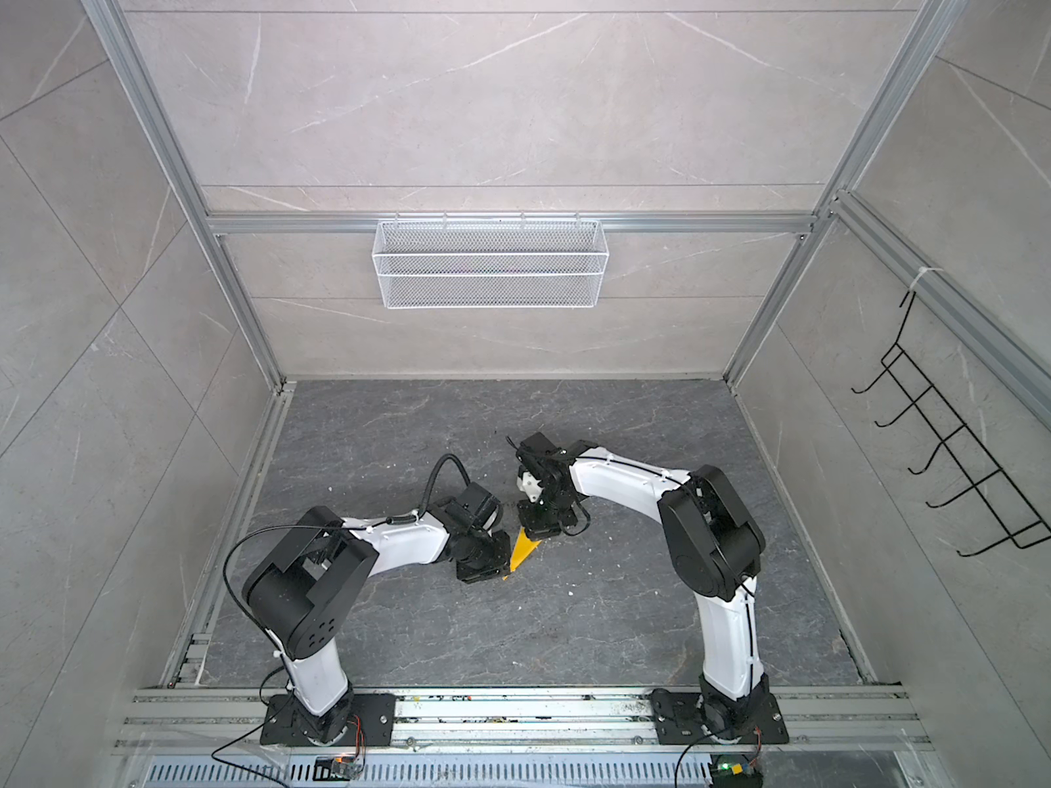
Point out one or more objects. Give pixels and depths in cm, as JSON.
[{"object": "aluminium front rail", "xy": [224, 720], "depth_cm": 76.1}]
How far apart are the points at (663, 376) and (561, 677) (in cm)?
79.9
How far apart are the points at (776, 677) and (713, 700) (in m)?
0.216
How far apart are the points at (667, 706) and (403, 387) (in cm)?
86.6
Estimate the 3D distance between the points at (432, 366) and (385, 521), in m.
0.734
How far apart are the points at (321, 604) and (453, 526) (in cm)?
25.1
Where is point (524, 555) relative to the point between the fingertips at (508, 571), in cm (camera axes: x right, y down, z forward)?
3.2, -2.4, 2.1
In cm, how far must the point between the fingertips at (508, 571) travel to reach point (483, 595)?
6.4
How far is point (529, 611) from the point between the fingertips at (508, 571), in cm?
8.1
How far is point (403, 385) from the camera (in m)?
1.228
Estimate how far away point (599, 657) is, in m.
0.811
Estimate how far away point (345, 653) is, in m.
0.818
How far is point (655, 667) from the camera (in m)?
0.802
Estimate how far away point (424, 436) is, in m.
1.117
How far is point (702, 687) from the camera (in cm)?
68.1
